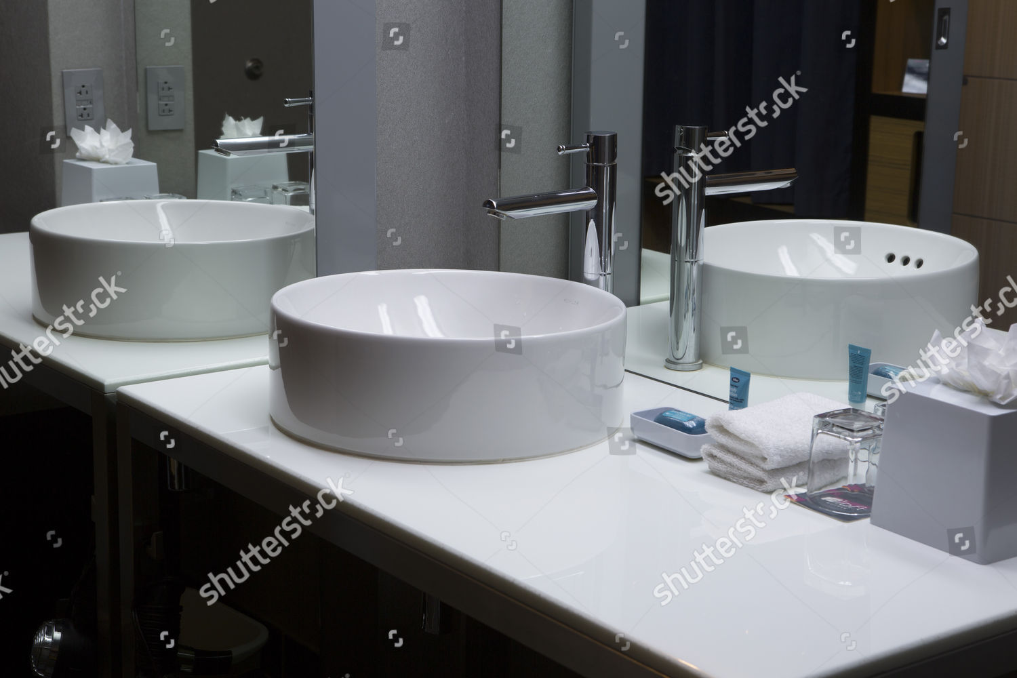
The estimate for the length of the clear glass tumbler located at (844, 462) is 0.1 m.
